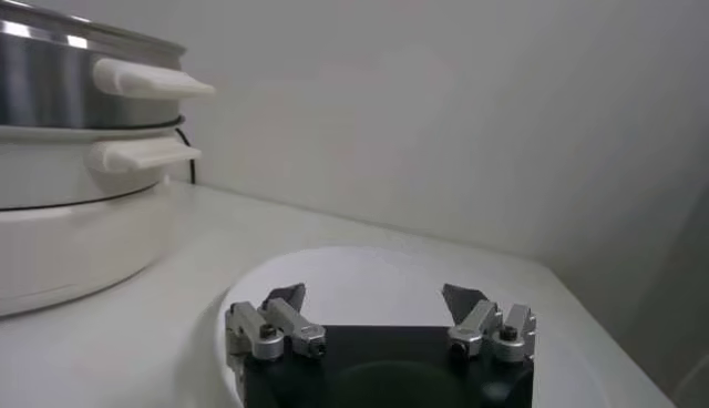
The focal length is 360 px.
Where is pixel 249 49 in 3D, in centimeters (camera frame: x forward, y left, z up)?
(58.7, 17.7, 25.4)

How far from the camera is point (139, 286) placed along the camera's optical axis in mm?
345

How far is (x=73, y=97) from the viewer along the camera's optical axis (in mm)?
251

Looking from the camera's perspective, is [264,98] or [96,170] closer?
[96,170]

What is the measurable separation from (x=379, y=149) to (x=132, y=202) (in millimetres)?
377

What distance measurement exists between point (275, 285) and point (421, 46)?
0.413 meters

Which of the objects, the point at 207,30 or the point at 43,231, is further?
the point at 207,30

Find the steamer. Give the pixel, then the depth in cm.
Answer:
(78,78), 25.0 cm

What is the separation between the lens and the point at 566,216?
60.0 centimetres

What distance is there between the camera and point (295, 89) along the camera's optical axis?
0.593 meters

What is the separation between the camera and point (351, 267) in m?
0.425

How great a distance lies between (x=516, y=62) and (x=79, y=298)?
1.993ft

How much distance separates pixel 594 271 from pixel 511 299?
0.311m

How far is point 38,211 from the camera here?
10.28 inches

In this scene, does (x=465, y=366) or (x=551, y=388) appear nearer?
(x=465, y=366)

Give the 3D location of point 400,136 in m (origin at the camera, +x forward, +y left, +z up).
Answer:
(0.592, -0.068, 0.112)

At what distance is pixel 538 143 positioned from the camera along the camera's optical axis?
57.0 centimetres

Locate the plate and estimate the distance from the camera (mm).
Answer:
[366,272], 428 mm

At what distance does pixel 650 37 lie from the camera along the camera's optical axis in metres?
0.510
